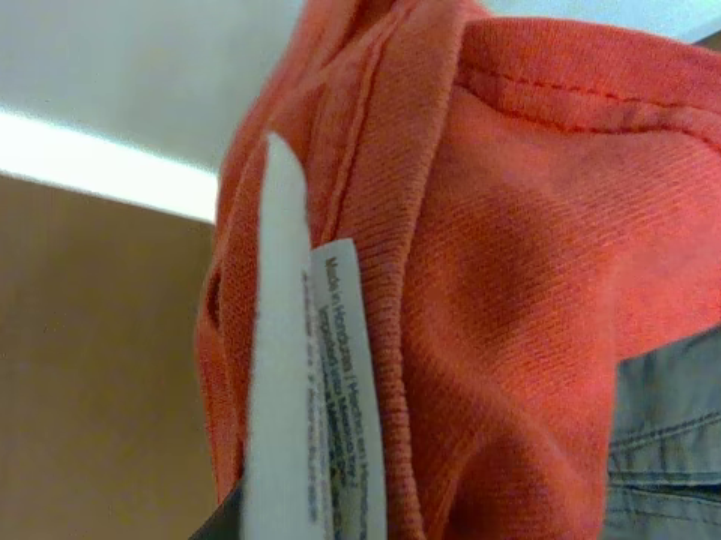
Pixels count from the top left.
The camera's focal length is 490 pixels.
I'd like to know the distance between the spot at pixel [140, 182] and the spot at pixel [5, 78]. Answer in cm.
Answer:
10.0 centimetres
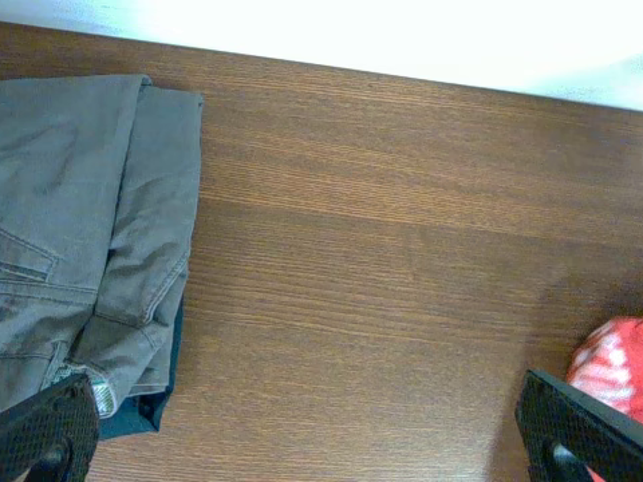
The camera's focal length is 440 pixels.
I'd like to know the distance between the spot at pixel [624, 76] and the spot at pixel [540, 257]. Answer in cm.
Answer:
18.6 centimetres
